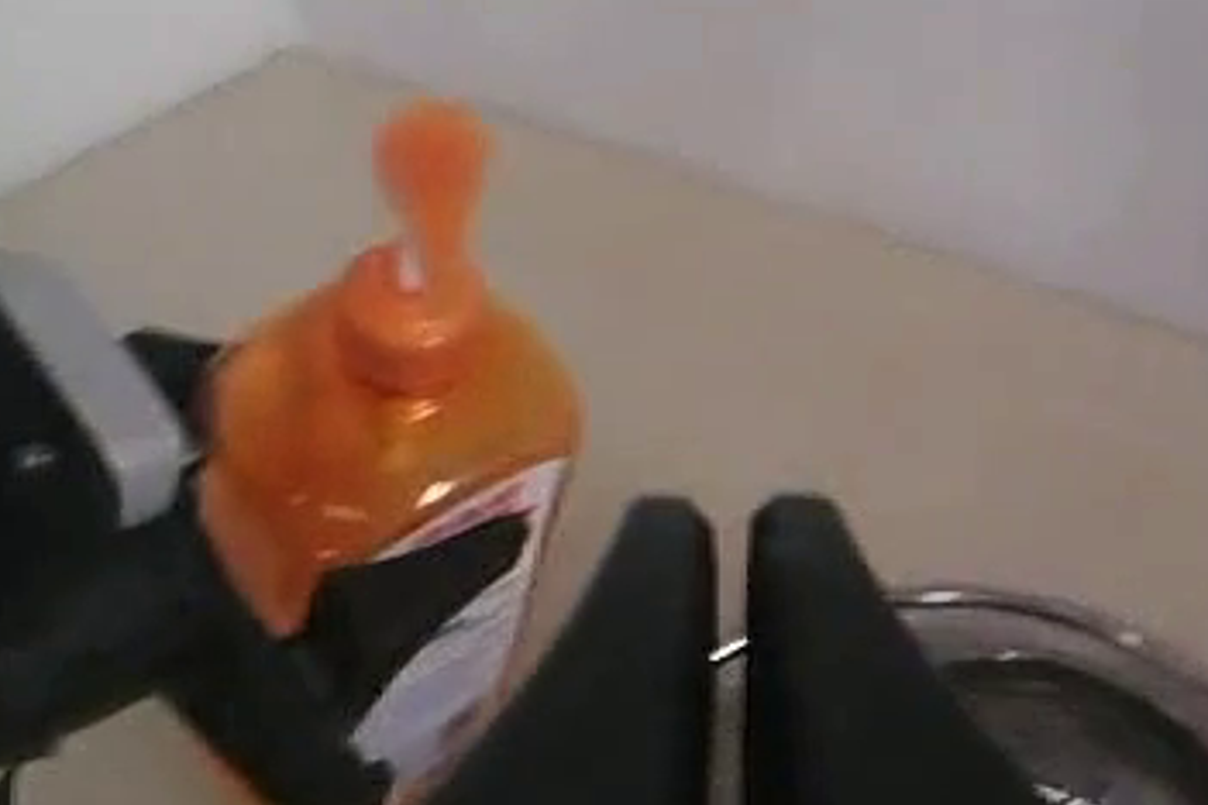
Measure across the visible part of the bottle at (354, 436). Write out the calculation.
True size: about 8.6 cm
Edges: (212, 393), (554, 498)
Size in pixels = sqrt((554 - 212)^2 + (498 - 393)^2) = 358 px
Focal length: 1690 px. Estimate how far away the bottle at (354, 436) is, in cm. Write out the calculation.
Distance = focal length * true size / size in pixels = 1690 * 8.6 / 358 = 40.6 cm
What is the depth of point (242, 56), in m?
1.05
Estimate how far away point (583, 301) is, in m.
0.82
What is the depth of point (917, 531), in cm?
65.0
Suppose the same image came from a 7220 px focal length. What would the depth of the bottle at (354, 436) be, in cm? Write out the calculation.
Distance = focal length * true size / size in pixels = 7220 * 8.6 / 358 = 173.4 cm
